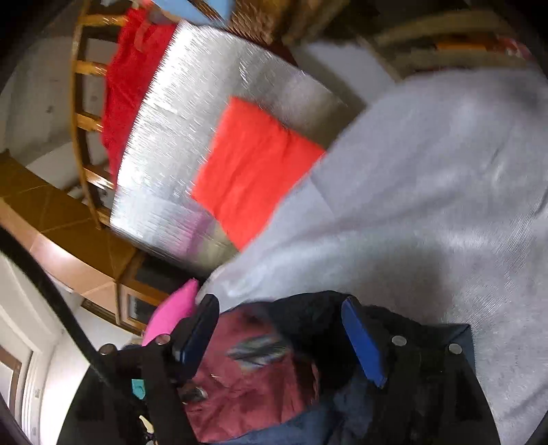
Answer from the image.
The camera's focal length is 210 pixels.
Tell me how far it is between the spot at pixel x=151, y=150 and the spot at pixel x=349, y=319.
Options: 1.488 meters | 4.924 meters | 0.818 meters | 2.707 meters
0.818 meters

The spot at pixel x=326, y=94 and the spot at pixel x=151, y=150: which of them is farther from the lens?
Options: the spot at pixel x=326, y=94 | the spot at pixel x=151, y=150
the spot at pixel x=151, y=150

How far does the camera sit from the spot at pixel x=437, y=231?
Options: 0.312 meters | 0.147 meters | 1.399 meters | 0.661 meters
0.147 meters

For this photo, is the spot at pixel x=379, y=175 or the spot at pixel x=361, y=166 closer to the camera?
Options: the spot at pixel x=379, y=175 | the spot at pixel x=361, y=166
the spot at pixel x=379, y=175

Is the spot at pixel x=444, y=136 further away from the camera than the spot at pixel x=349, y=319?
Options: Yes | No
Yes

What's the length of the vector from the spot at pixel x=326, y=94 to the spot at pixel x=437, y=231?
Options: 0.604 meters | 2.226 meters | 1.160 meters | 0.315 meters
0.604 meters

